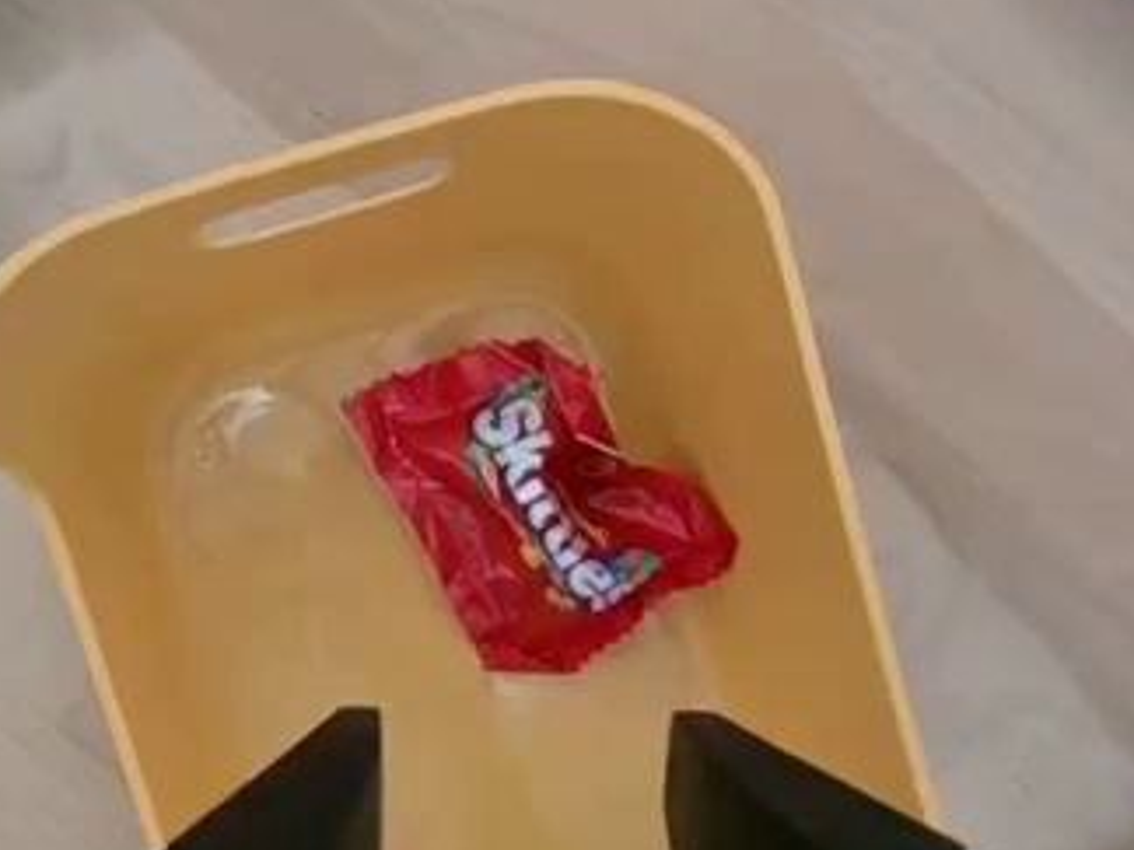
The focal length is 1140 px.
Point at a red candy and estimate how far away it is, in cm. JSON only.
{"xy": [572, 533], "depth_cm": 24.5}
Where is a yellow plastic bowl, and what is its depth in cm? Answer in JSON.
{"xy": [586, 211], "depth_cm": 22.0}
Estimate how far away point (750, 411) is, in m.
0.21
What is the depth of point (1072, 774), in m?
0.27
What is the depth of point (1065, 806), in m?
0.27
